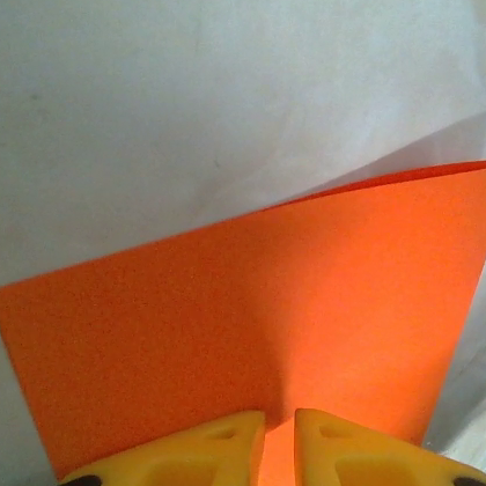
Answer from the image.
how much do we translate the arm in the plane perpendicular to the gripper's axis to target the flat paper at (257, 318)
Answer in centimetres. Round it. left by 0, up by 3
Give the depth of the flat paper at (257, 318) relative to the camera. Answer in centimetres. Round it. 8
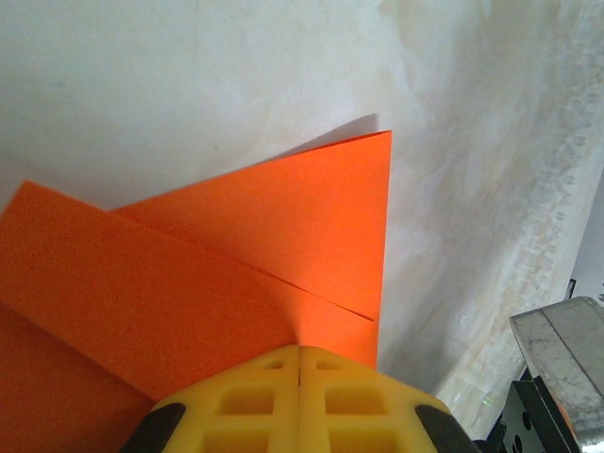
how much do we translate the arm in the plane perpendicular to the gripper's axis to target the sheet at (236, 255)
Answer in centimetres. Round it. left by 1, up by 4
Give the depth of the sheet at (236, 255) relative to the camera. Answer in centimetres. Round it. 7
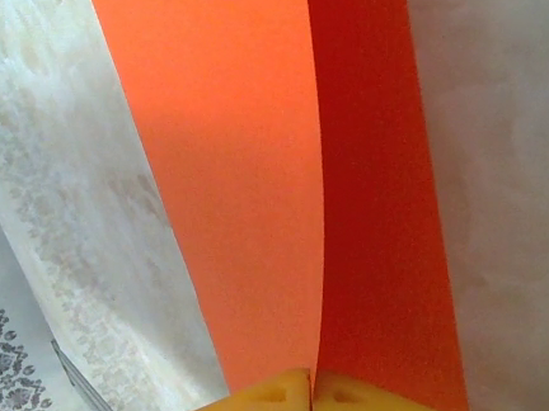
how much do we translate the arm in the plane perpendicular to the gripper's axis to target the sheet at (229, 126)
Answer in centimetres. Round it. left by 2, up by 4
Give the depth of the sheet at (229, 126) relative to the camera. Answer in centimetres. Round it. 12
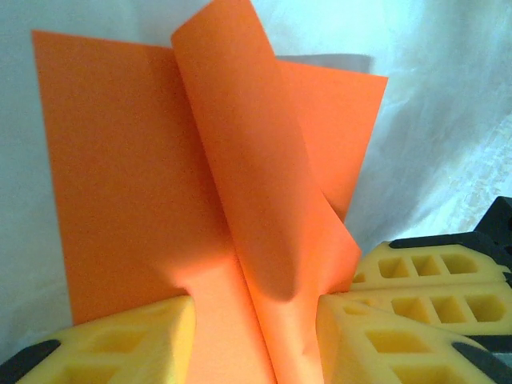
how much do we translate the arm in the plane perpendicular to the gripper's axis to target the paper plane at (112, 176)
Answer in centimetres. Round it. left by 3, up by 5
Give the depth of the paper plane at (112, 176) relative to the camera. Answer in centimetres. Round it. 6
